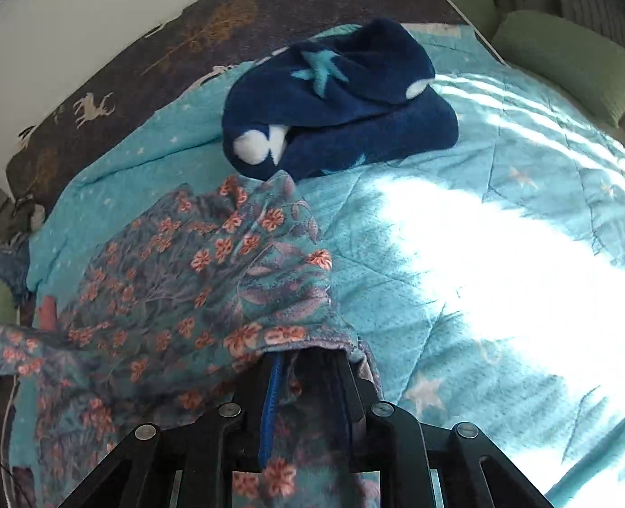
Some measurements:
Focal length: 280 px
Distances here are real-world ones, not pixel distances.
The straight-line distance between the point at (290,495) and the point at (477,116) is 41cm.
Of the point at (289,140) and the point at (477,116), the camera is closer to the point at (289,140).
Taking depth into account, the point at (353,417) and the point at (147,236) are 32cm apart.
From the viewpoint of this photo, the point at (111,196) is 66cm away.
